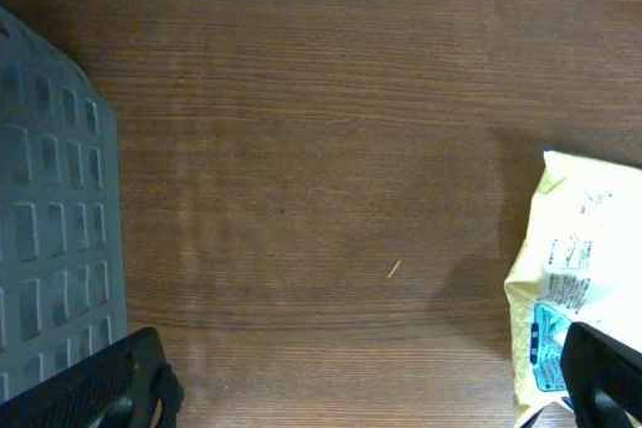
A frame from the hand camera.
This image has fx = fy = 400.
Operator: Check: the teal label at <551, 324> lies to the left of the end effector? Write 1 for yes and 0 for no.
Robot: 0
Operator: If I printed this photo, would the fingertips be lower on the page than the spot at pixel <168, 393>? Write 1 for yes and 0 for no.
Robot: 0
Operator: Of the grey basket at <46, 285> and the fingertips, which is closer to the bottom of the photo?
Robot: the fingertips
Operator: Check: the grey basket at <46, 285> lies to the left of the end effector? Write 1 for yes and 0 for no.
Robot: 1
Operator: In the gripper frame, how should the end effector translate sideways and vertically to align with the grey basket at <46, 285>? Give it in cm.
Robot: 17.4 cm left and 6.2 cm down
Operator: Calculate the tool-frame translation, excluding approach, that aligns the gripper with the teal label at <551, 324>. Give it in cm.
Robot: 12.5 cm right and 11.9 cm down
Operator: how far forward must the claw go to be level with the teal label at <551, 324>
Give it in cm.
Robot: ~13.7 cm
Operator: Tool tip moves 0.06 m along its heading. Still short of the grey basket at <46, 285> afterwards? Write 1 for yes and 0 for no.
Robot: 1
